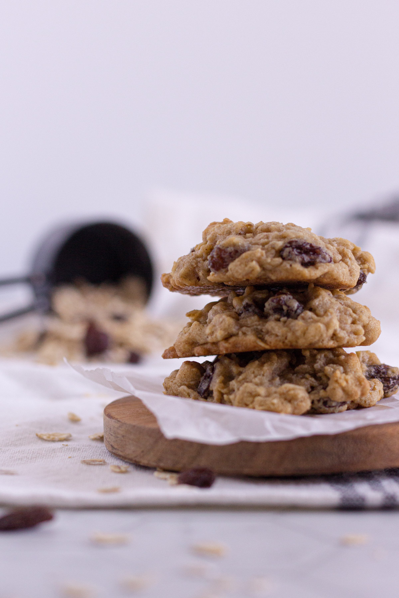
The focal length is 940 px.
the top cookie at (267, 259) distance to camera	28.7 cm.
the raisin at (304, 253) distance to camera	28.9 cm.
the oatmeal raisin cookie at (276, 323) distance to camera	29.2 cm.
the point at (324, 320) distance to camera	29.1 cm.
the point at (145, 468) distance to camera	29.4 cm.
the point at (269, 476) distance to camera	27.9 cm.
